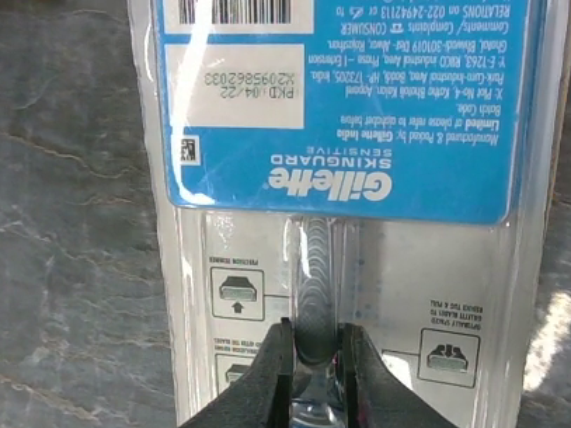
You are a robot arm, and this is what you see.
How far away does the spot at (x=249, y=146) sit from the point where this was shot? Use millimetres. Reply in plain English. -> The z-distance from the camera to the spot at (x=249, y=146) is 124 millimetres.
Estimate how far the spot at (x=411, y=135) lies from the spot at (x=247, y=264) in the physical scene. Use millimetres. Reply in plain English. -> The 3D distance between the spot at (x=247, y=264) and the spot at (x=411, y=135) comes to 54 millimetres.
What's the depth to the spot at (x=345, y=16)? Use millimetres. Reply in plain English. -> In this image, the depth of the spot at (x=345, y=16) is roughly 114 millimetres.
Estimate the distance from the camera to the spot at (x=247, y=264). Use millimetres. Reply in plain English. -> From the viewpoint of this photo, the spot at (x=247, y=264) is 142 millimetres away.
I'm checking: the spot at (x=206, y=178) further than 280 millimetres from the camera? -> no
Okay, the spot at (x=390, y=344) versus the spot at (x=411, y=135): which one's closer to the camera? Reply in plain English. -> Between the spot at (x=411, y=135) and the spot at (x=390, y=344), the nearer to the camera turns out to be the spot at (x=411, y=135).
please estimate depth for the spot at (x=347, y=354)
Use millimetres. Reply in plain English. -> The camera's distance to the spot at (x=347, y=354) comes out to 118 millimetres.
